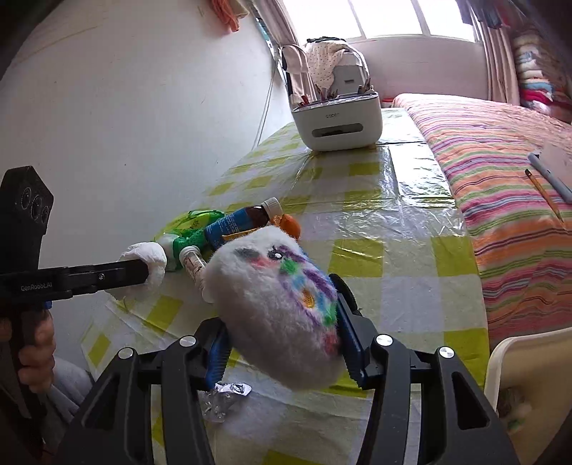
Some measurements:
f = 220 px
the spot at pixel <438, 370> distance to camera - 2.1 inches.
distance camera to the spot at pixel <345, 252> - 9.1 inches.
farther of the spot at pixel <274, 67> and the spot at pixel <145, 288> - The spot at pixel <274, 67>.
